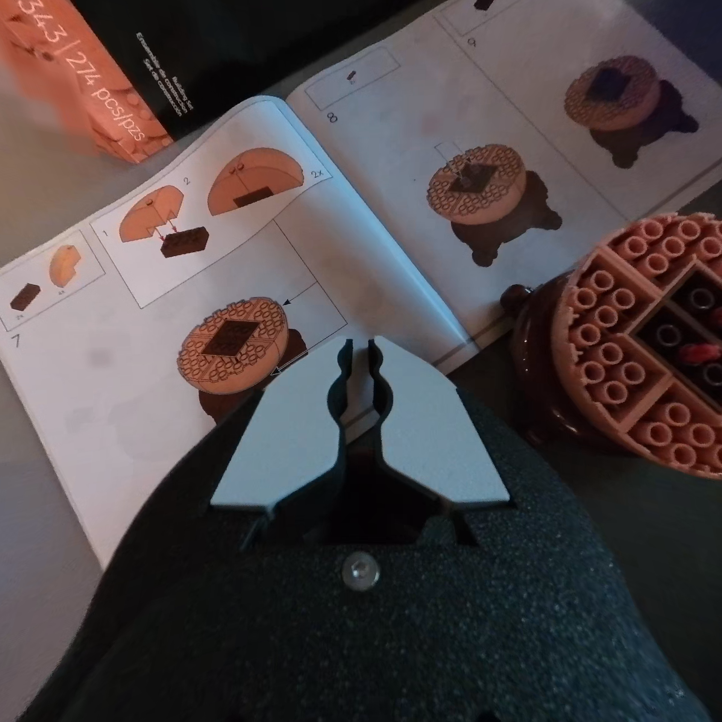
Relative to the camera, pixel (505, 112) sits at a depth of 166 millimeters.
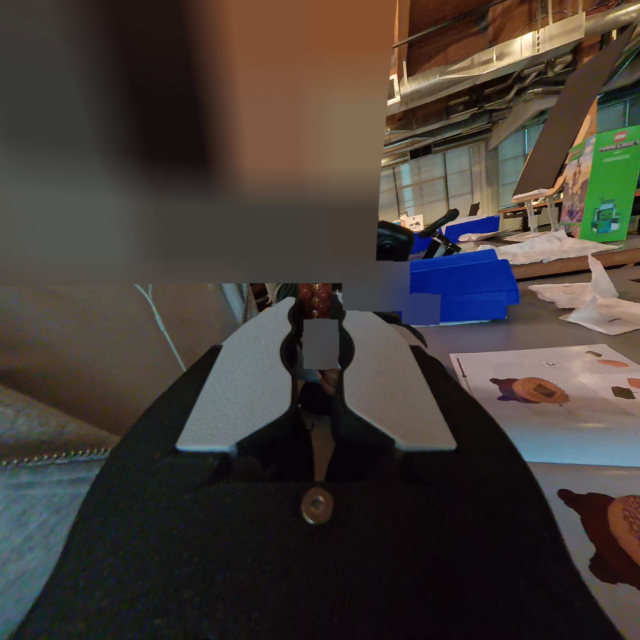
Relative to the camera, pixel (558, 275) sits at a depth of 648 millimeters.
